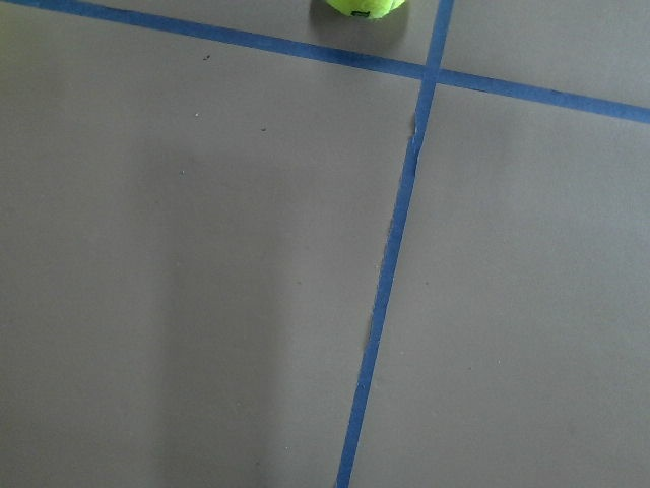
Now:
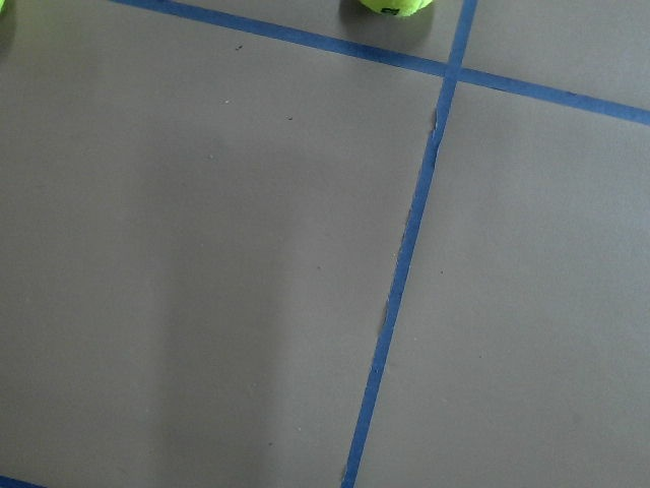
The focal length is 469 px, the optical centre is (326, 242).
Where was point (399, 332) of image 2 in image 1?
[385, 346]
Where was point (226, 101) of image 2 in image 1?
[196, 114]
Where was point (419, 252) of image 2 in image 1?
[403, 263]
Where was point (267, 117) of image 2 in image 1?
[239, 129]
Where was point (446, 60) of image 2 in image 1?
[423, 62]
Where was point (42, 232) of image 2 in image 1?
[15, 256]
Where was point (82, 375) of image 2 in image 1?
[64, 400]
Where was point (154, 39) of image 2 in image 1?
[119, 52]
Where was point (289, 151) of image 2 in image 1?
[264, 164]
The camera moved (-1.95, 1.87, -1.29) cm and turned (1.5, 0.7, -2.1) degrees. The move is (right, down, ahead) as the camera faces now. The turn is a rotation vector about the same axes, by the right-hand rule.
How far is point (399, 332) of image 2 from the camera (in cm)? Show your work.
In image 1: (385, 346)
Lens distortion: small
Corrected for the turn = (385, 346) rotated by (-1.5, -0.7, 2.1) degrees = (375, 361)
Shift in y = 361 - 332 = 29 px
Pixels from centre = 361 - 242 = 119 px
Depth = (focal length * move down - pixels from centre * move ahead) / shift = (469 * 1.87 - 119 * (-1.29)) / 29 = (877.03 - (-153.51)) / 29 = 1030.54 / 29 = 35.5 cm
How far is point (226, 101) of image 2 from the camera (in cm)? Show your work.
In image 1: (196, 114)
Lens distortion: small
Corrected for the turn = (196, 114) rotated by (-1.5, -0.7, 2.1) degrees = (195, 122)
Shift in x = 195 - 226 = -31 px
Pixels from centre = 195 - 326 = -131 px
Depth = (focal length * move right - pixels from centre * move ahead) / shift = (469 * (-1.95) - (-131) * (-1.29)) / (-31) = (-914.55 - 168.99) / (-31) = -1083.54 / (-31) = 35.0 cm
